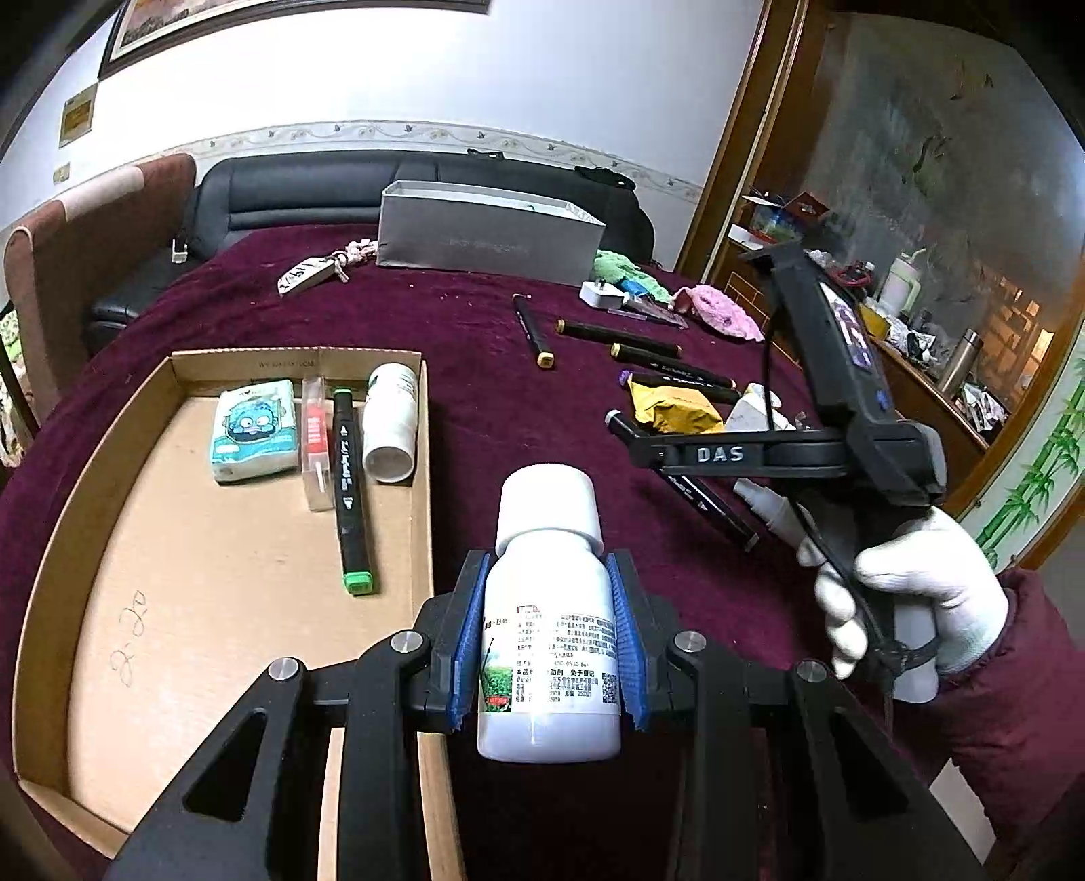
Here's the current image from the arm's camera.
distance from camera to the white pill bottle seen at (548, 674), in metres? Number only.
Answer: 0.08
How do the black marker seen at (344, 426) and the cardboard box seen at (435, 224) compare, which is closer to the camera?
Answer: black marker
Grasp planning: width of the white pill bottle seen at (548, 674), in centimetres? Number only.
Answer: 3
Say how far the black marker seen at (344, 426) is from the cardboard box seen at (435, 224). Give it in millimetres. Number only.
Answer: 335
